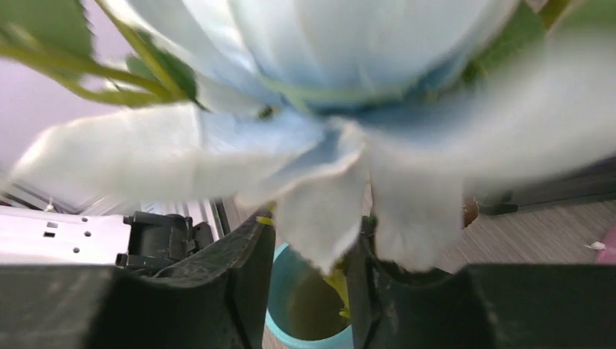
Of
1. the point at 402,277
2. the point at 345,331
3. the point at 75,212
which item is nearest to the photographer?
the point at 402,277

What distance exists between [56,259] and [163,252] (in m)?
0.093

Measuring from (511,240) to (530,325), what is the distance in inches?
15.47

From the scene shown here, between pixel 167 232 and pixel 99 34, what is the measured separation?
32.6cm

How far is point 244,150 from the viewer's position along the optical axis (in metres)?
0.080

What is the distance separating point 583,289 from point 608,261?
0.363 metres

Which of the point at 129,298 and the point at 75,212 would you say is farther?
the point at 75,212

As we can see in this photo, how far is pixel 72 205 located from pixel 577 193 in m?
0.813

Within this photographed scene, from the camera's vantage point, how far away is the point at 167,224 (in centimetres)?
37.8

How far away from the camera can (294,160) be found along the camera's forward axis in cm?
8.3

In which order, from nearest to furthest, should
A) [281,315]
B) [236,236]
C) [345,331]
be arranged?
1. [236,236]
2. [345,331]
3. [281,315]

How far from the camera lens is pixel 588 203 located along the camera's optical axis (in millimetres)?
350

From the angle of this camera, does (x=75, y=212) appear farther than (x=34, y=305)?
Yes

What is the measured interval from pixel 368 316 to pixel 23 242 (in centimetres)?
34.4

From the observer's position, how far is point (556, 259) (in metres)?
0.333

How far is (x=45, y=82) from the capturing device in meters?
0.497

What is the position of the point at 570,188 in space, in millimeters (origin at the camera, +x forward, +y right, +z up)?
(324, 268, -14)

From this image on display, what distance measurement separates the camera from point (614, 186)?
32.2 centimetres

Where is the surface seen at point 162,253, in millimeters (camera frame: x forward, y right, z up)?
(354, -157, -86)

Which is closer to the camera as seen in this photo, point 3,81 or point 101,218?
point 101,218

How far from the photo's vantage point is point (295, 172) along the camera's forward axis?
0.084 m

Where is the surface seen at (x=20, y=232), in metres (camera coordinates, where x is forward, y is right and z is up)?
(0.296, -0.258, -0.052)

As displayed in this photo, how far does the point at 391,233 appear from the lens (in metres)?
0.090
